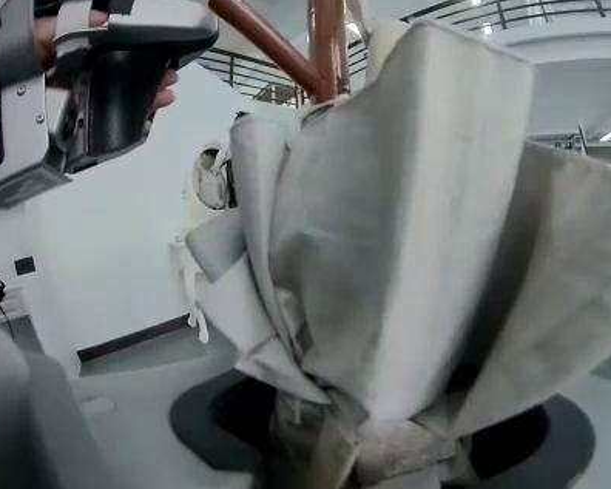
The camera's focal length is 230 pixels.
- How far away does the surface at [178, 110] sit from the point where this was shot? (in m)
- 1.879 meters, roughly.
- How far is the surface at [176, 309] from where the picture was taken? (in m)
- 1.887 meters.
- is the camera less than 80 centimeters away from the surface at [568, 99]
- No.
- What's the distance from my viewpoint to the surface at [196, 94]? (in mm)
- Close to 2002 millimeters.
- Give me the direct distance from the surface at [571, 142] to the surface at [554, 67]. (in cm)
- Looks like 91.2 centimeters.
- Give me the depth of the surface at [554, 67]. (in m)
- The depth is 1.157 meters.
